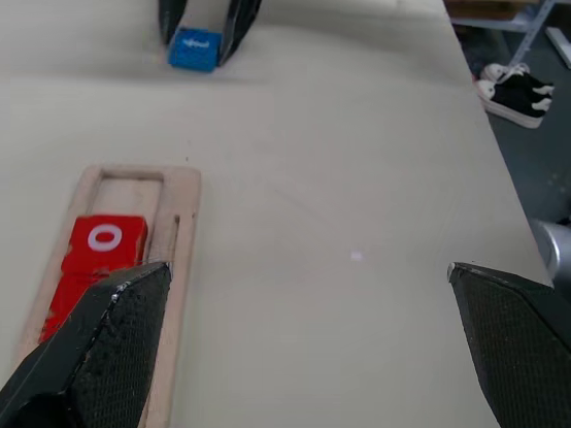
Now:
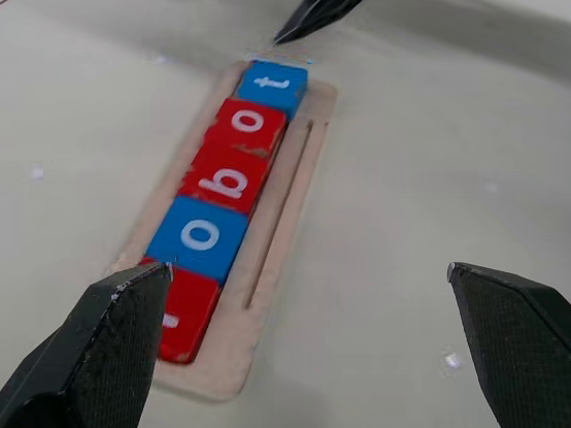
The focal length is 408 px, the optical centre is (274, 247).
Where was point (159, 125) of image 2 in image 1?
[7, 268]
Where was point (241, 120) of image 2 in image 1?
[98, 238]
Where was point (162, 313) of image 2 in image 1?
on the gripper
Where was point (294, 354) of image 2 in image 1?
out of view
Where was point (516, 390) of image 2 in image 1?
on the gripper
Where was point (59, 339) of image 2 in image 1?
on the gripper
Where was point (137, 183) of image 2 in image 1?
out of view
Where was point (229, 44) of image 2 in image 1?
[75, 151]
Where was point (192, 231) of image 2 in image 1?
hidden
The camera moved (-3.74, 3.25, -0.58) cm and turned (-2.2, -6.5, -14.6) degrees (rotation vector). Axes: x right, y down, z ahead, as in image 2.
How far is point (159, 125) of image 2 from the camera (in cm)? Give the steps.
Match in image 1: (7, 268)
Lens distortion: small
Corrected for the turn = (7, 268) rotated by (2.2, 6.5, 14.6) degrees = (73, 193)
Parallax in x = 73 - 159 = -86 px
Pixels from centre = 73 - 274 = -201 px
Depth = (focal length * move right - pixels from centre * move ahead) / parallax = (408 * (-3.74) - (-201) * (-0.58)) / (-86) = (-1525.92 - 116.58) / (-86) = -1642.5 / (-86) = 19.1 cm
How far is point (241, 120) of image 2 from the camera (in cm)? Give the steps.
Match in image 1: (98, 238)
Lens distortion: small
Corrected for the turn = (98, 238) rotated by (2.2, 6.5, 14.6) degrees = (159, 186)
Parallax in x = 159 - 241 = -82 px
Pixels from centre = 159 - 274 = -115 px
Depth = (focal length * move right - pixels from centre * move ahead) / parallax = (408 * (-3.74) - (-115) * (-0.58)) / (-82) = (-1525.92 - 66.7) / (-82) = -1592.62 / (-82) = 19.4 cm
